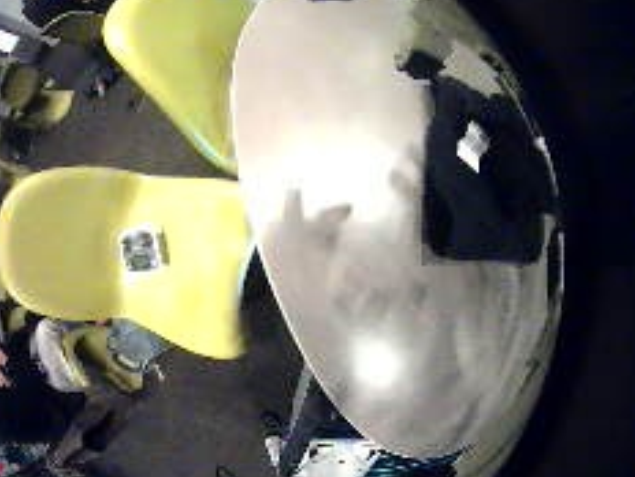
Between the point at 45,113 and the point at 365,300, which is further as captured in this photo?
the point at 45,113

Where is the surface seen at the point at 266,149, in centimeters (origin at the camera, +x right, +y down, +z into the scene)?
(-4.3, -8.9, 19.8)

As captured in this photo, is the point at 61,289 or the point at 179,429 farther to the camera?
the point at 179,429

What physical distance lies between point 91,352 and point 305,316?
1.41 meters

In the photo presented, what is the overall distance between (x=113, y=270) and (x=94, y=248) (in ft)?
0.34

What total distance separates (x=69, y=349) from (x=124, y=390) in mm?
597

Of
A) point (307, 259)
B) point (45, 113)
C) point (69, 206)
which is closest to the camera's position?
point (307, 259)

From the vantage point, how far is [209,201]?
19.45 inches

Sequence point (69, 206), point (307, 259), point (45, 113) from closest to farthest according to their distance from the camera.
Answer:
point (307, 259) < point (69, 206) < point (45, 113)

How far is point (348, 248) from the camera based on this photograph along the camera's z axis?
20.4cm

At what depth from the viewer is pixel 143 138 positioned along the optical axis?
3.017ft

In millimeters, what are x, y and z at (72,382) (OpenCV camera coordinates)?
(-1004, 708, 315)

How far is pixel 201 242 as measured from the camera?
1.617ft

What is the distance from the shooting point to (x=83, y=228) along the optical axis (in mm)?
298

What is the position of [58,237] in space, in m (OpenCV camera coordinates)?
(-0.603, -0.024, 0.221)

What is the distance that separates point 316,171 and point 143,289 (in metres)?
0.60

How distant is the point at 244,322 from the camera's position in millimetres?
551

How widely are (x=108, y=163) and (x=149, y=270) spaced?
120.5 centimetres

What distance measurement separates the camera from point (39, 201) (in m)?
0.16

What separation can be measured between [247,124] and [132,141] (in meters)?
1.39

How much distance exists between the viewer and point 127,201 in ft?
1.39

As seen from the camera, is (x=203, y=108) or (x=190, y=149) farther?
(x=190, y=149)

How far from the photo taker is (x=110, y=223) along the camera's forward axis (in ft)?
1.29
